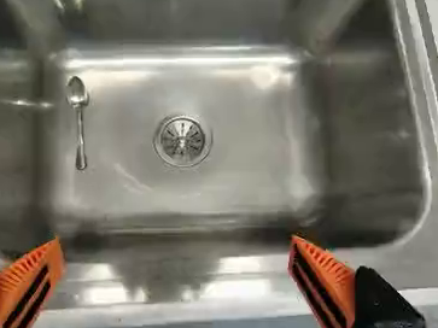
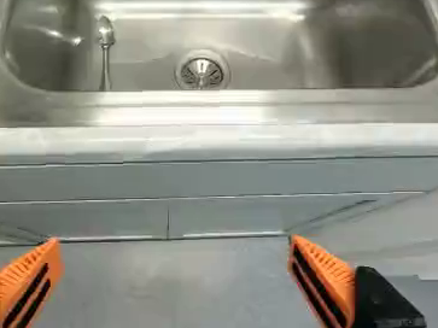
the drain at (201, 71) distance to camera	606 mm.
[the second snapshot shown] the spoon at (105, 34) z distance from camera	570 mm.
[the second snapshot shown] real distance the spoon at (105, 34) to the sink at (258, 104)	417 mm.
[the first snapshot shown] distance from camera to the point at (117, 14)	480 mm.
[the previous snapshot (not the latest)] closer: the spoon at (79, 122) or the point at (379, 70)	The point at (379, 70).
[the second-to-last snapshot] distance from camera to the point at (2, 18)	356 mm.
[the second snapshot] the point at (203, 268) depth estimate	1082 mm.
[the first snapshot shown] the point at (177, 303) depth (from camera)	299 mm.
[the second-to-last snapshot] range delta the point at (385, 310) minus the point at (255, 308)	-198 mm.
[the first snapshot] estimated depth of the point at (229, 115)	589 mm.
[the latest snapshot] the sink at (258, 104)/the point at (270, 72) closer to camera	The sink at (258, 104).
